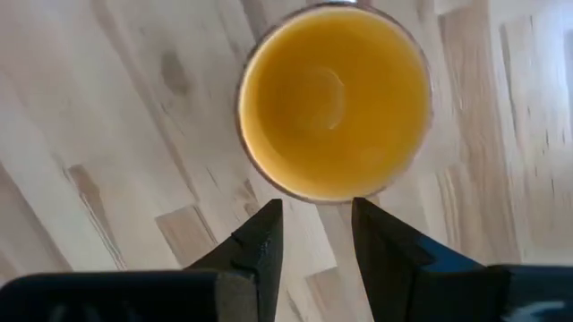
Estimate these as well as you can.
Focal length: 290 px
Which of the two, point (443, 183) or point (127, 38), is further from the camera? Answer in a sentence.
Point (443, 183) is further.

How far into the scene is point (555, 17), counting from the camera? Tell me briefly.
Looks like 21.6 cm.

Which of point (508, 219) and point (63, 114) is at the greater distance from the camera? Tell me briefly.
Looks like point (508, 219).

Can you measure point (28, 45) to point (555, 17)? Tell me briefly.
~38.7 cm

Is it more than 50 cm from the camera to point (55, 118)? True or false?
False.

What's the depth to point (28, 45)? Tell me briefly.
Close to 20.6 cm.

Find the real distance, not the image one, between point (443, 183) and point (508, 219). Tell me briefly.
Somewhere around 7.4 cm.

